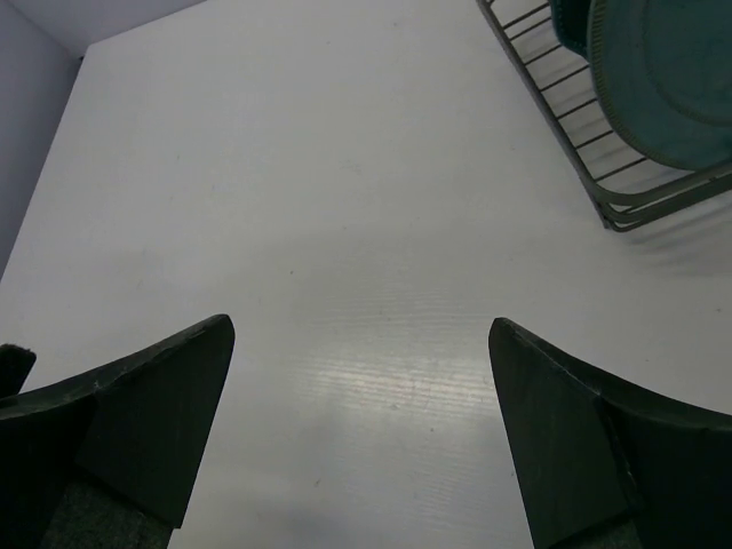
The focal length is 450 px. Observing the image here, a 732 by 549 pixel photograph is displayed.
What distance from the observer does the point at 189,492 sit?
118 millimetres

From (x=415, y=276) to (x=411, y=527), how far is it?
0.180 m

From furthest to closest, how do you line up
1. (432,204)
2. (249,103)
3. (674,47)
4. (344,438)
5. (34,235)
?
(34,235)
(249,103)
(432,204)
(344,438)
(674,47)

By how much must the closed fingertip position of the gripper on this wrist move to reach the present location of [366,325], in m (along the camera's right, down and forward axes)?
(-0.002, 0.025, 0.216)

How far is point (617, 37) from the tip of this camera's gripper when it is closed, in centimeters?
19.2

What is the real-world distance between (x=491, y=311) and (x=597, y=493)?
255 mm

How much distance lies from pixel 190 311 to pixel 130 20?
0.524 metres

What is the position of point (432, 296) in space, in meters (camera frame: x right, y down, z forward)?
(0.044, 0.020, 0.349)

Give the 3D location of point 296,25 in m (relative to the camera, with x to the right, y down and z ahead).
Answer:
(-0.095, -0.292, 0.530)

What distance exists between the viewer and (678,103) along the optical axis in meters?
0.240

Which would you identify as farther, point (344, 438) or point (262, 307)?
point (262, 307)

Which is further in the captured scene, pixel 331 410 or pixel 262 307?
pixel 262 307

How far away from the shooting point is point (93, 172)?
0.613 m

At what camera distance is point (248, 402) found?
0.388m

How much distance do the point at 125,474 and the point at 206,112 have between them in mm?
539

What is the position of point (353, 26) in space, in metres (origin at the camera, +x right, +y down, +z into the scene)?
(-0.024, -0.267, 0.487)

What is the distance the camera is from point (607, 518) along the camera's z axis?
0.074 m

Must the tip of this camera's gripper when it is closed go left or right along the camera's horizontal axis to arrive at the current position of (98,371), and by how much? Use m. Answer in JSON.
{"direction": "left", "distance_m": 0.054}

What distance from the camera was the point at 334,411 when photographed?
352 millimetres

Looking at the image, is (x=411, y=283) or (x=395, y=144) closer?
(x=411, y=283)

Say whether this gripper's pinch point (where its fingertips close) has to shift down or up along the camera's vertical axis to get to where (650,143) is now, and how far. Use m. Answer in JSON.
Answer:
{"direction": "up", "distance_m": 0.092}

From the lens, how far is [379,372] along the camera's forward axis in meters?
0.347

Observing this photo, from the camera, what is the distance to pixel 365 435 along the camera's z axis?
0.336 metres

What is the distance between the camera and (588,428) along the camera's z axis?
0.261 feet

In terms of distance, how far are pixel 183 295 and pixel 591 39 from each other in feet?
1.361

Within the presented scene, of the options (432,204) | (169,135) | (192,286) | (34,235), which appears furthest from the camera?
(34,235)

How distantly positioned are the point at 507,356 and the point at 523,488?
3.5 cm
